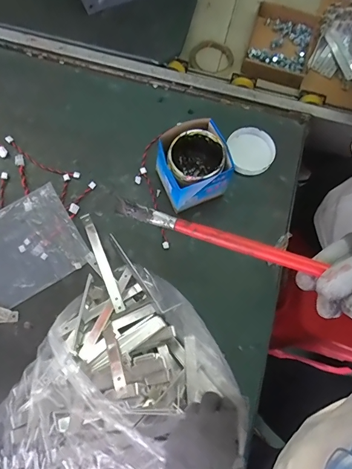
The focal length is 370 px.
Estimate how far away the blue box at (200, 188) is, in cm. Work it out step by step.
Edges: (177, 124), (208, 200)
True size ≈ 13.2 cm
Apparent size = √((208 - 177)² + (200 - 124)²) = 82 px
Distance from the camera = focal length · true size / apparent size = 370 · 13.2 / 82 = 59.6 cm
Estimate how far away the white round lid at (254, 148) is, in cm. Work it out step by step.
Edges: (228, 150), (276, 150)
True size ≈ 8.4 cm
Apparent size = 276 - 228 = 48 px
Distance from the camera = focal length · true size / apparent size = 370 · 8.4 / 48 = 64.8 cm
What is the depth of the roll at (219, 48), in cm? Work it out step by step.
Edges: (188, 58), (234, 58)
True size ≈ 9.9 cm
Apparent size = 234 - 188 = 46 px
Distance from the camera = focal length · true size / apparent size = 370 · 9.9 / 46 = 79.6 cm
